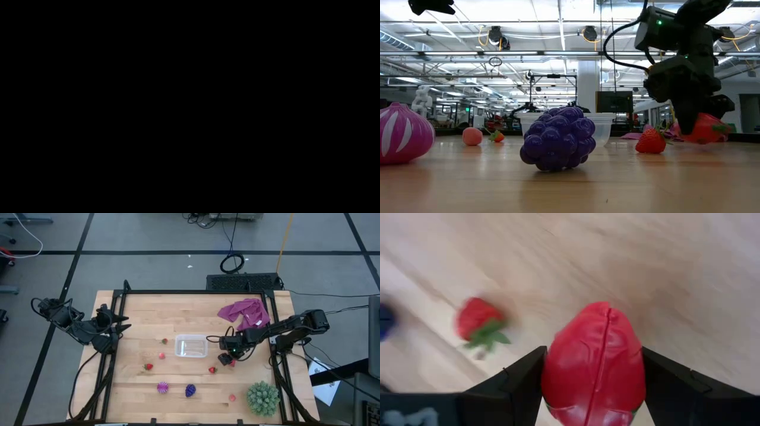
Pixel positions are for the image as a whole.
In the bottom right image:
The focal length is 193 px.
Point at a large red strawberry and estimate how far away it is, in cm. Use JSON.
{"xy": [593, 363], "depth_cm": 6.9}
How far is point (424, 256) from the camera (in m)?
0.163
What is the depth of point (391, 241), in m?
0.171
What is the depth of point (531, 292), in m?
0.138
